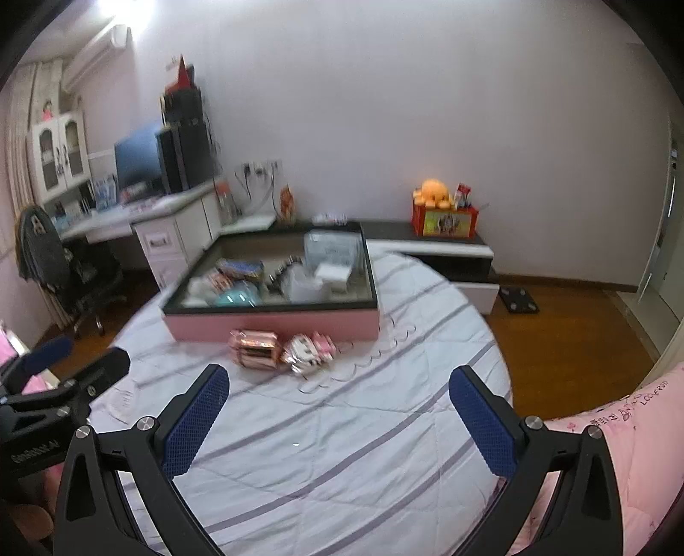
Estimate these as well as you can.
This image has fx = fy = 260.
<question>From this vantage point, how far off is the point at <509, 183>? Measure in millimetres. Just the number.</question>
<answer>1231</answer>
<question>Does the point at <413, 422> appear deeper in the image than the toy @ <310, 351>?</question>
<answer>no</answer>
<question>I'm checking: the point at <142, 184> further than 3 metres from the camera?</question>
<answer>no</answer>
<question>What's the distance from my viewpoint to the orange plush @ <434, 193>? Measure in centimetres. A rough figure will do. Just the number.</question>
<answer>117</answer>
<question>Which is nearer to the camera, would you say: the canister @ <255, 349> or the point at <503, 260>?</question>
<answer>canister @ <255, 349></answer>
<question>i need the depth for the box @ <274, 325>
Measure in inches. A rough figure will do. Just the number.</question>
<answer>12</answer>
